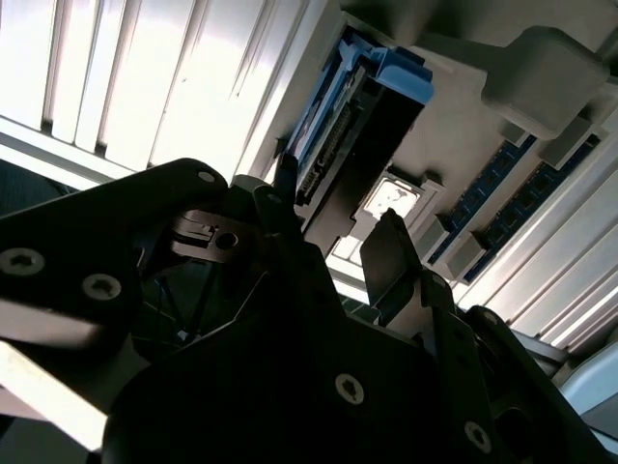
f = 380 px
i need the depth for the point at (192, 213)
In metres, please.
0.097 m
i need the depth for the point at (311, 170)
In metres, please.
0.133 m
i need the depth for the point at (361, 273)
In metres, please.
0.349 m
